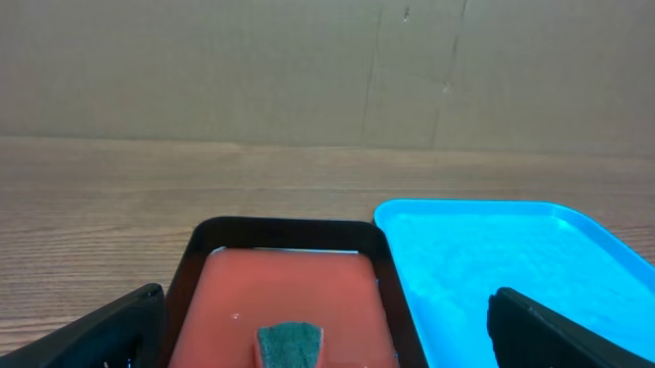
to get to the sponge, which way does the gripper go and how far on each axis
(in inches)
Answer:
1.1 inches left, 5.1 inches down, 3.5 inches forward
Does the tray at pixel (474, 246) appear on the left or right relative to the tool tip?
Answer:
Right
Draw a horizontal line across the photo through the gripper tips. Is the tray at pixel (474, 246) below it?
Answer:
No
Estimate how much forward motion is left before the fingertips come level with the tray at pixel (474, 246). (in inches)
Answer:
About 9.7 inches
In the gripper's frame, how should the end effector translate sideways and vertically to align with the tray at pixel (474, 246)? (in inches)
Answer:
6.7 inches right, 6.4 inches down
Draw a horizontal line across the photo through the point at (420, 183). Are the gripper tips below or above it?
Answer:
Below
